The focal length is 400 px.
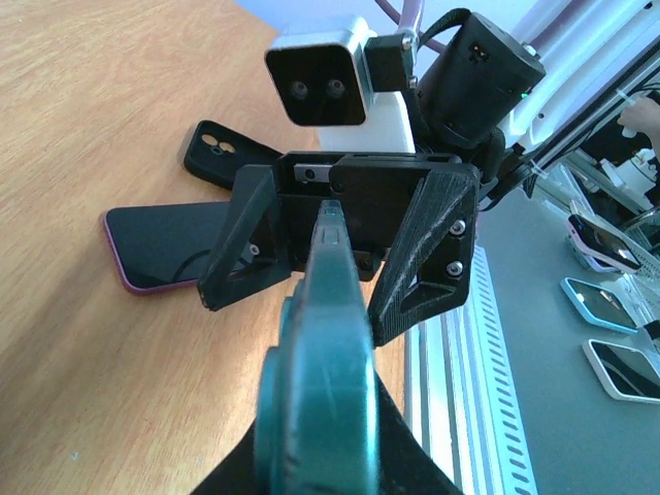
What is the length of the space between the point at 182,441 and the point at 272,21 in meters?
0.666

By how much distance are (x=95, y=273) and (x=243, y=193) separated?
130mm

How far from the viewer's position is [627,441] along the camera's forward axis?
0.444 m

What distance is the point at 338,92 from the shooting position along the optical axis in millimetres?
180

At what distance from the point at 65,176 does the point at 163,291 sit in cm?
11.4

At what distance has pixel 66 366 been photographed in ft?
0.720

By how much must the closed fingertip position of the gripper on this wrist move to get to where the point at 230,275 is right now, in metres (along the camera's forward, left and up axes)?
(0.098, 0.047, 0.019)

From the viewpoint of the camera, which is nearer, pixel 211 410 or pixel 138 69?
pixel 211 410

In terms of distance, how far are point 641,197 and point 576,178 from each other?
0.272 metres

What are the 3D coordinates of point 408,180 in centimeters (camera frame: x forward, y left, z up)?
(18.4, -3.8, 2.9)

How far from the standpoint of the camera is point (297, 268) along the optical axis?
24.4 centimetres

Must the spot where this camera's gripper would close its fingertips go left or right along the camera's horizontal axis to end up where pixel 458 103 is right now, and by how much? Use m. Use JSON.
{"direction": "right", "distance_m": 0.073}

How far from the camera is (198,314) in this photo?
28.0 cm

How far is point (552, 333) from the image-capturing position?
50.8cm

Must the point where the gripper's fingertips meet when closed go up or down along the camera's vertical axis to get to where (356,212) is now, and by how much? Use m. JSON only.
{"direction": "up", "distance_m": 0.050}

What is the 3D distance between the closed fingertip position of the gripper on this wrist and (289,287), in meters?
0.246

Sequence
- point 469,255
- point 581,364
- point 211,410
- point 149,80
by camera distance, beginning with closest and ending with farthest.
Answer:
point 469,255 → point 211,410 → point 149,80 → point 581,364

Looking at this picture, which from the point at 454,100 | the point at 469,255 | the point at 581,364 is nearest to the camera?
the point at 469,255

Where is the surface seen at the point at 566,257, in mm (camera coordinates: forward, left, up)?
(695, -416, -22)

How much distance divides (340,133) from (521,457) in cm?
32.3

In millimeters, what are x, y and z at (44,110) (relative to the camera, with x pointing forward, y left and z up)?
(318, 224, 106)

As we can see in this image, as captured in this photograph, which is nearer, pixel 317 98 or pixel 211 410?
pixel 317 98

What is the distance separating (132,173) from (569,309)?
23.04 inches

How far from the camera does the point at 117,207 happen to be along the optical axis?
11.45 inches

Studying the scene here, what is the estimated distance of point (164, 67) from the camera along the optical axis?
1.436 ft

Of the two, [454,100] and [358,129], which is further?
[454,100]

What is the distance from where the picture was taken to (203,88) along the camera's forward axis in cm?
45.2
